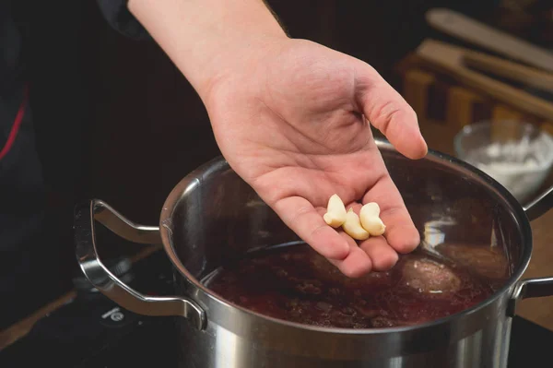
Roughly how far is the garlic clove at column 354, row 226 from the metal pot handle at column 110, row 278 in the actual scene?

178 mm

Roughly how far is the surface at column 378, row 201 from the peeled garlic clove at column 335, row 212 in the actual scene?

37 mm

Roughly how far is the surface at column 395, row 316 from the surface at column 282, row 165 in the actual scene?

143 mm

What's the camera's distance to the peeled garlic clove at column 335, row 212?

763 mm

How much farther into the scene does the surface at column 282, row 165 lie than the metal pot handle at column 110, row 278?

141 mm

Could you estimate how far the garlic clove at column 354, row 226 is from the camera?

753 mm

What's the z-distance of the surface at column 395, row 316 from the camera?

747 mm

